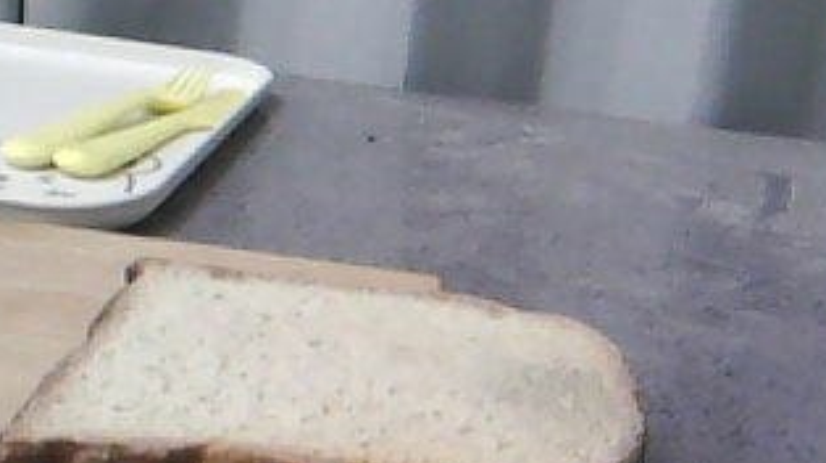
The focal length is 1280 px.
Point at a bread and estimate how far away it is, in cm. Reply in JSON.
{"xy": [340, 416], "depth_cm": 29.0}
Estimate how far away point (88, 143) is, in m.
0.537
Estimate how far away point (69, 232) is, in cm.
42.0
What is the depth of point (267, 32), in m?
0.791
